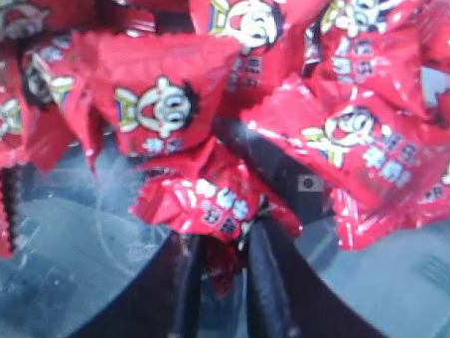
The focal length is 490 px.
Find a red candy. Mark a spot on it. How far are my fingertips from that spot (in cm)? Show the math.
Where the fingertips would meet: at (227, 252), depth: about 12.0 cm
Red candy: at (157, 89), depth: about 9.2 cm
Ahead = object depth - fingertip depth = 9.2 - 12.0 = -2.8 cm
Right of the fingertips: about -1.3 cm
Down from the fingertips: about -3.8 cm
Straight-line distance = sqrt(ahead^2 + right^2 + down^2) = sqrt((-2.8)^2 + (-1.3)^2 + (-3.8)^2) = 4.9 cm
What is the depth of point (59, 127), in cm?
10.3
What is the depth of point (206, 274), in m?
0.111
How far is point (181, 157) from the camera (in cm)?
10.1
